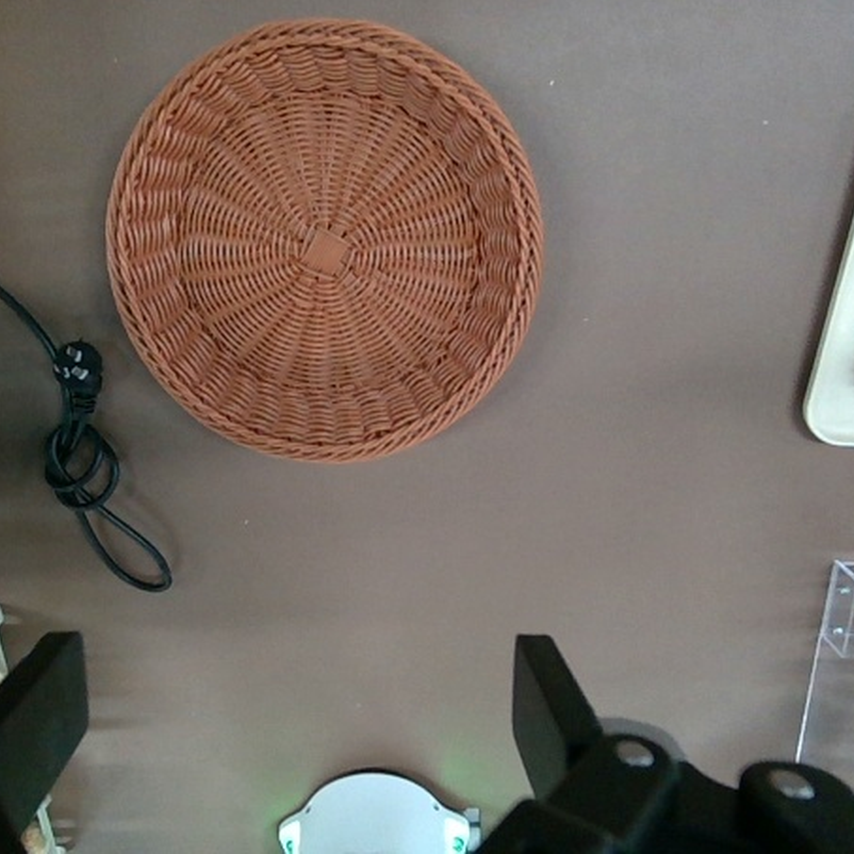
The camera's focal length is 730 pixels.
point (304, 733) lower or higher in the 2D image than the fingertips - lower
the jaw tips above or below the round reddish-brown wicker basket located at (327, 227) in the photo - below
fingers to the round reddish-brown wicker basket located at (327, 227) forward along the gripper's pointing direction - 15.1 in
